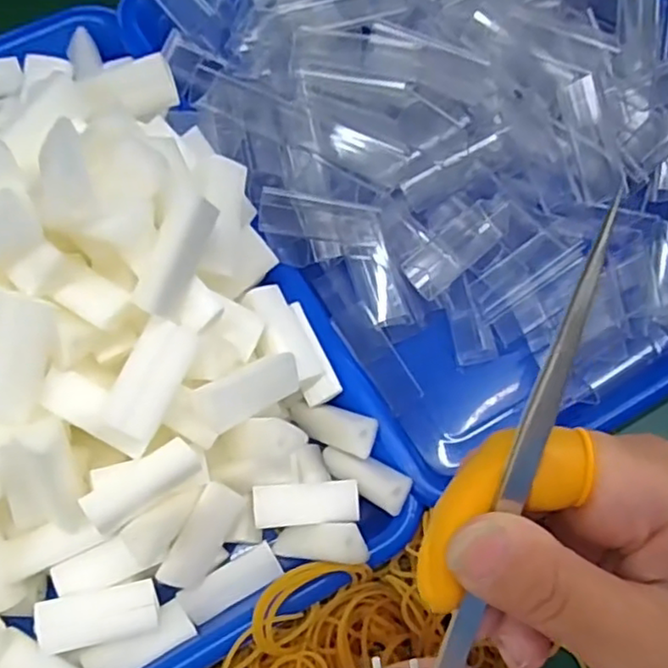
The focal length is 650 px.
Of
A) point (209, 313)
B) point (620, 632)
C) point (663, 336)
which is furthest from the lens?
point (663, 336)

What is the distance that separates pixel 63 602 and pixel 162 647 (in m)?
0.045

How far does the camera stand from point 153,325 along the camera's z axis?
0.819 ft

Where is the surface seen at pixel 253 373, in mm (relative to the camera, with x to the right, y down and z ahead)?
(-32, 17, 264)

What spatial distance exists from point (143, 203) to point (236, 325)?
5.9 cm

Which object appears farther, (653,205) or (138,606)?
(653,205)

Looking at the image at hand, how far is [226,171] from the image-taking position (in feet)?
0.928

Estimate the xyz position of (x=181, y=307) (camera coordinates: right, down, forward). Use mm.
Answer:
(-58, -9, 255)

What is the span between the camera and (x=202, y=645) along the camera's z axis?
10.35 inches

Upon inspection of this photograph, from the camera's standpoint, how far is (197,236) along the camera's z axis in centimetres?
24.8

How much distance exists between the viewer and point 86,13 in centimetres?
38.4

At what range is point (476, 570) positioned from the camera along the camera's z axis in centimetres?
14.2

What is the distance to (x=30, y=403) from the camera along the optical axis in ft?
0.795

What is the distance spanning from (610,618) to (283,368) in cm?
16.6

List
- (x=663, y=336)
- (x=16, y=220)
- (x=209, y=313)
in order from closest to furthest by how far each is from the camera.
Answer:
(x=16, y=220) → (x=209, y=313) → (x=663, y=336)

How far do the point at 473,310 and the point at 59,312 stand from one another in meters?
0.186

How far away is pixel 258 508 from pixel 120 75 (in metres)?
0.190

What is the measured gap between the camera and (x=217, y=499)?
26.8 centimetres

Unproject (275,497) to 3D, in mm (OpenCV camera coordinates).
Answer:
(-25, 70, 273)

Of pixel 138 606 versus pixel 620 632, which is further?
pixel 138 606

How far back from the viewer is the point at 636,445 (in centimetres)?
15.4

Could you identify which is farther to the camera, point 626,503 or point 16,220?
point 16,220
